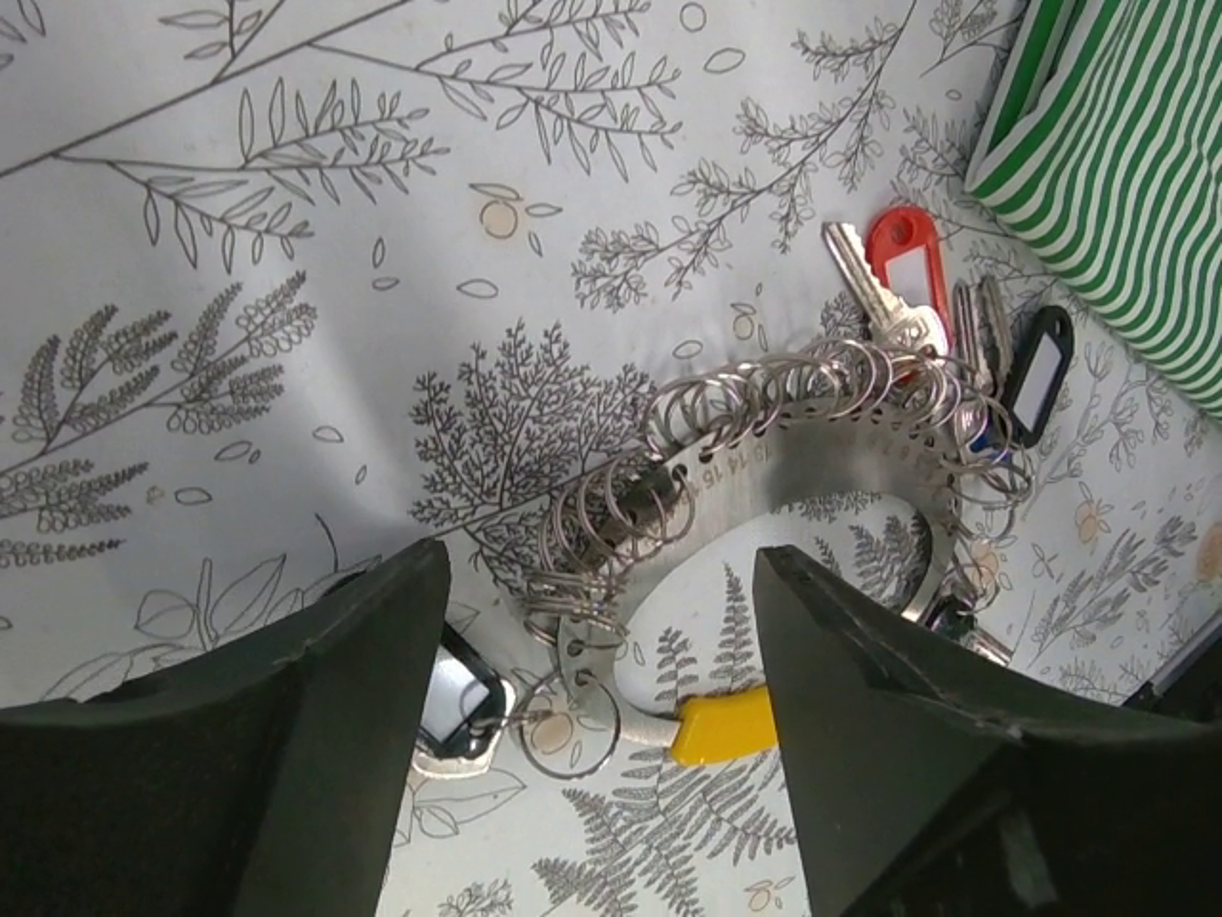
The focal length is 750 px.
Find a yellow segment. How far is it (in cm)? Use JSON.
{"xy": [732, 726], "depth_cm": 19.4}
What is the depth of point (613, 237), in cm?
15.7
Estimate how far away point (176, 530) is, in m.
0.128
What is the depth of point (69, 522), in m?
0.120
